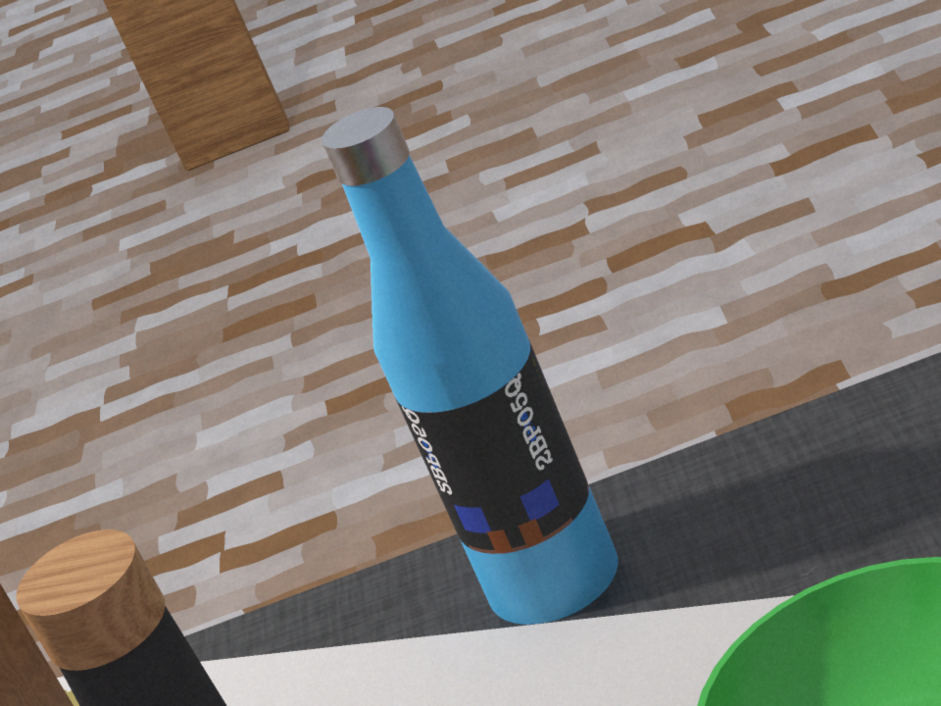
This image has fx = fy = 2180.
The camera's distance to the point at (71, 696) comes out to 0.98 m.
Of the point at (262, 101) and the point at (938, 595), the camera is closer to the point at (938, 595).
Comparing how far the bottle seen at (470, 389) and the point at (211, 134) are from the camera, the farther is the point at (211, 134).
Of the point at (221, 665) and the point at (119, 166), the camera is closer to the point at (221, 665).
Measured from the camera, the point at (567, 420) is 2.56 m away.
